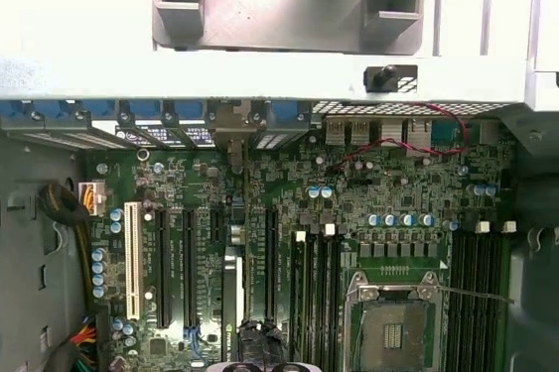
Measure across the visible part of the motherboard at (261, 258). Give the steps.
True size ~ 27.5 cm
Opposite edges: (92, 258), (455, 258)
Size in the image = 455 - 92 = 363 px
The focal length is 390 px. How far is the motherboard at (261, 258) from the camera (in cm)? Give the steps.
Depth = focal length * true size / size in the image = 390 * 27.5 / 363 = 29.5 cm
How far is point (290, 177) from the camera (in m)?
0.292
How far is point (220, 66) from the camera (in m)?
0.138
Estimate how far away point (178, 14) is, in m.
0.265
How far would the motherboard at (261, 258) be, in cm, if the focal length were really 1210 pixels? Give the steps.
Depth = focal length * true size / size in the image = 1210 * 27.5 / 363 = 91.7 cm
